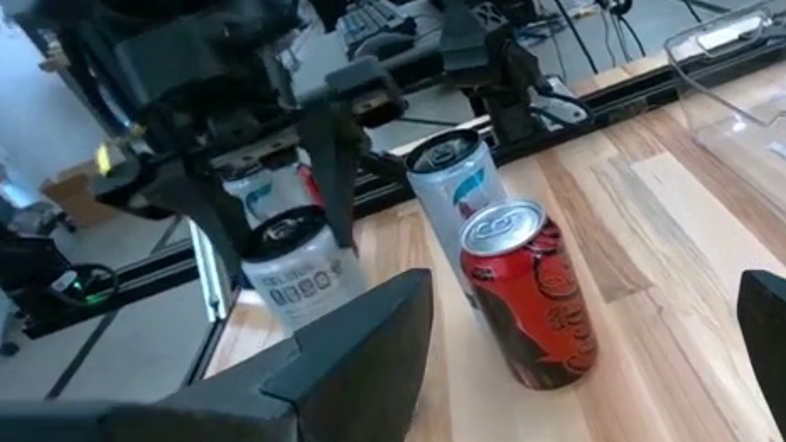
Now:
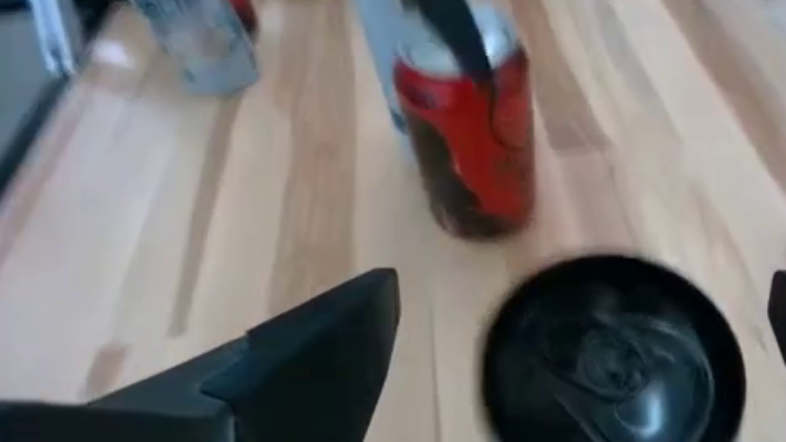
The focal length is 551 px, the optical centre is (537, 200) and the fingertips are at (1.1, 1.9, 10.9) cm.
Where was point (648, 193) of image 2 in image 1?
[693, 321]
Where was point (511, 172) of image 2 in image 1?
[564, 320]
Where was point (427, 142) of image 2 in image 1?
[495, 310]
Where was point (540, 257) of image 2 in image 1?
[609, 391]
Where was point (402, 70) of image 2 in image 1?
[465, 256]
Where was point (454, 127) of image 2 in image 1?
[511, 291]
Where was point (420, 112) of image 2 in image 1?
[483, 284]
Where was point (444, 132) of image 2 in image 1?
[504, 297]
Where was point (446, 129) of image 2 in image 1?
[505, 294]
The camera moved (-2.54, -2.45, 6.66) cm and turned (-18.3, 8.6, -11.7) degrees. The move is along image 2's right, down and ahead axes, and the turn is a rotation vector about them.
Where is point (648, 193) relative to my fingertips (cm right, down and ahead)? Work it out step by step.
Match in image 1: (693, 321)
Lens distortion: small
Without the rotation = (693, 321) rotated by (18.3, -8.6, 11.7) degrees = (595, 162)
Disparity in x = 595 - 648 = -53 px
Pixels from centre = 595 - 537 = 58 px
Depth = (focal length * move right - pixels from centre * move ahead) / disparity = (551 * (-2.54) - 58 * 6.66) / (-53) = (-1399.54 - 386.28) / (-53) = -1785.82 / (-53) = 33.7 cm
Right of the camera = (x - centre x) * depth / focal length = (648 - 537) * 33.7 / 551 = 6.8 cm
Down from the camera = (y - centre y) * depth / focal length = (193 - 200) * 33.7 / 551 = -0.4 cm
From the fingertips = (right, down, depth) - fingertips = (6.8, -0.4, 33.7) - (1.1, 1.9, 10.9) = (5.7, -2.3, 22.8) cm
Would the fingertips close on that exact spot? no
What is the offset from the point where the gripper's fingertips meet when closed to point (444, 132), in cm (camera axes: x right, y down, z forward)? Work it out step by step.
Match in image 1: (504, 297)
Lens distortion: small
Without the rotation = (504, 297) rotated by (18.3, -8.6, 11.7) degrees = (418, 103)
Disparity in y = 103 - 132 = -29 px
Pixels from centre = 103 - 200 = -97 px
Depth = (focal length * move down - pixels from centre * move ahead) / disparity = (551 * (-2.45) - (-97) * 6.66) / (-29) = (-1349.95 - (-646.02)) / (-29) = -703.93 / (-29) = 24.3 cm
Right of the camera = (x - centre x) * depth / focal length = (444 - 537) * 24.3 / 551 = -4.1 cm
Down from the camera = (y - centre y) * depth / focal length = (132 - 200) * 24.3 / 551 = -3.0 cm
From the fingertips = (right, down, depth) - fingertips = (-4.1, -3.0, 24.3) - (1.1, 1.9, 10.9) = (-5.2, -4.9, 13.4) cm
Would the fingertips close on that exact spot? no
